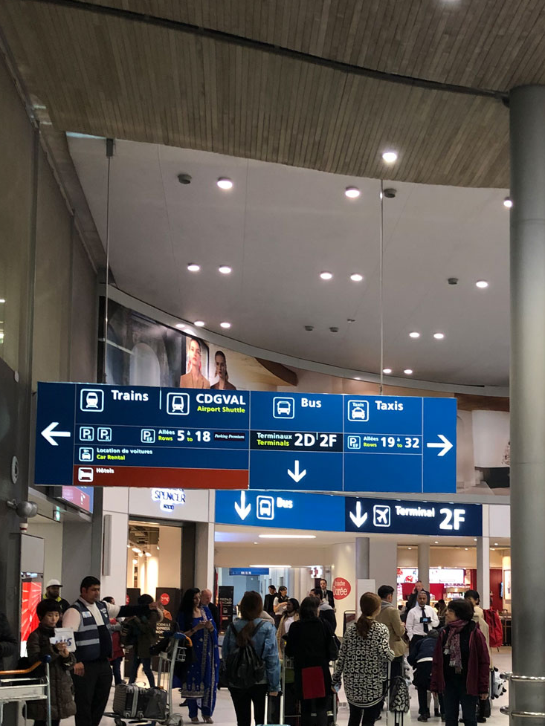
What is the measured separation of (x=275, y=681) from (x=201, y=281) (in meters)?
8.42

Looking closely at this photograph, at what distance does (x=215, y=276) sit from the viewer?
46.5 ft

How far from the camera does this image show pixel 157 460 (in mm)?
9064

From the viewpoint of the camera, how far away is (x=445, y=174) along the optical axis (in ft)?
27.3

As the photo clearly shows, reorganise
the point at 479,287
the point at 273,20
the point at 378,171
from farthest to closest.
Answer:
the point at 479,287 → the point at 378,171 → the point at 273,20

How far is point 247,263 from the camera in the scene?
13.5 m

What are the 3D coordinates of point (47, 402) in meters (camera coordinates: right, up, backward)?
(-2.19, -0.38, -8.99)

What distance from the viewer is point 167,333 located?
16.3m

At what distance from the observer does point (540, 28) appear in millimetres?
5892

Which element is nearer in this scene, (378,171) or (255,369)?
(378,171)

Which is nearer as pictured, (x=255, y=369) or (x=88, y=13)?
(x=88, y=13)

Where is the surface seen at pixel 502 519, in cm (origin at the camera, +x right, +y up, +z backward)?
(560, -381, -2257)

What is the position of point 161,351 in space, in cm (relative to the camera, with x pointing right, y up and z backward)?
(-190, 20, -1589)

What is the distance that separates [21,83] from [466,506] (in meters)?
16.8

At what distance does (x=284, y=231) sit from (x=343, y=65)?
5629 millimetres

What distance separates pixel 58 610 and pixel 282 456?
9.42 ft

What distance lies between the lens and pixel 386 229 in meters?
11.9

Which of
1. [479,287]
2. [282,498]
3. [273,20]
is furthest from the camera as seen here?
[282,498]

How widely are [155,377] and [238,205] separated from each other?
493cm

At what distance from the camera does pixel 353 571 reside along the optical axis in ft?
79.1

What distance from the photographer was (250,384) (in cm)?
1894

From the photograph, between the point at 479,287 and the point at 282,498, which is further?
the point at 282,498

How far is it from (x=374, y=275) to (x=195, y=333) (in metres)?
4.52
